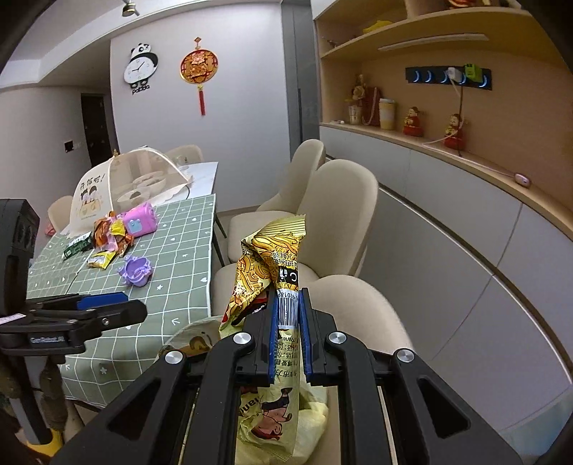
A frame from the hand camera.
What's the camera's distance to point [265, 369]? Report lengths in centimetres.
6.4cm
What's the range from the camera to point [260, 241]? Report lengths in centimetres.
13.3cm
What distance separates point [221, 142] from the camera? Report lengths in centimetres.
196.8cm
